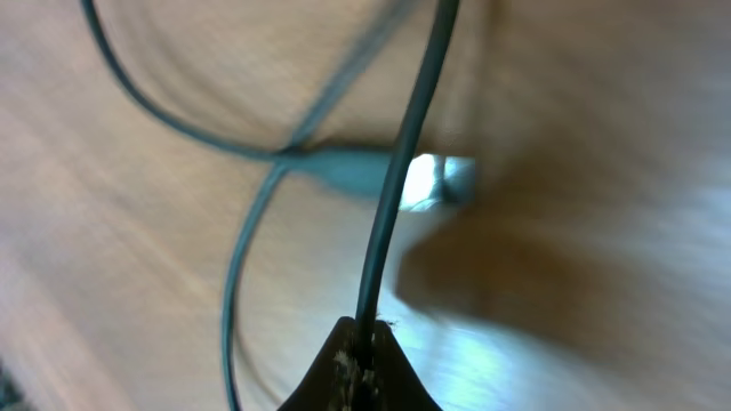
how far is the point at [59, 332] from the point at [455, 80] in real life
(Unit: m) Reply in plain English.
0.28 metres
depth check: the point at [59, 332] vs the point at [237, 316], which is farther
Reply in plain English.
I think the point at [59, 332].
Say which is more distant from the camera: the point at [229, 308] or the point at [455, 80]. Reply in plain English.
The point at [229, 308] is more distant.
